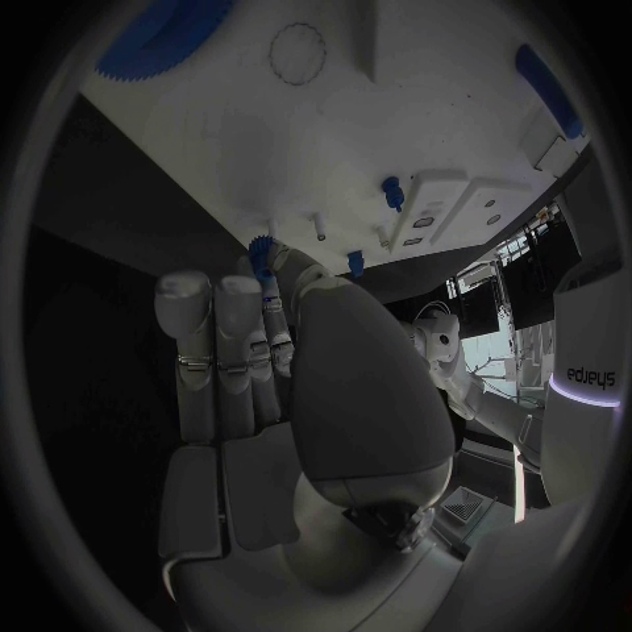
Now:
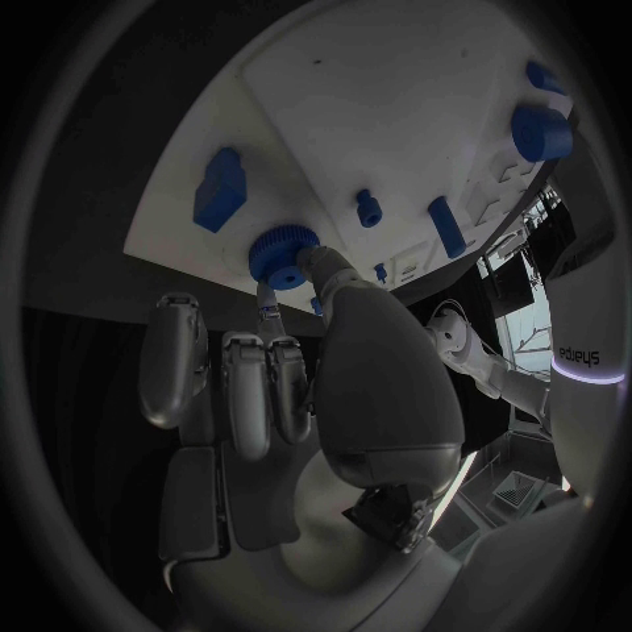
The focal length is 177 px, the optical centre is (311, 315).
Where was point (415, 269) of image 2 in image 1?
[429, 226]
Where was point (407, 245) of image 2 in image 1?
[443, 158]
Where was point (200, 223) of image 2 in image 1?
moved
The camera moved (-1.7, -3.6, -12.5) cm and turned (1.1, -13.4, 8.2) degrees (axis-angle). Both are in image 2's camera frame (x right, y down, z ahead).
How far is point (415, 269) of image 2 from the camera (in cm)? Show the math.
In image 1: (429, 226)
Lens distortion: too large to triangulate
Depth ≈ 25.4 cm
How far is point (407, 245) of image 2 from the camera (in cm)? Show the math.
In image 1: (443, 158)
Lens distortion: too large to triangulate
Depth ≈ 19.1 cm
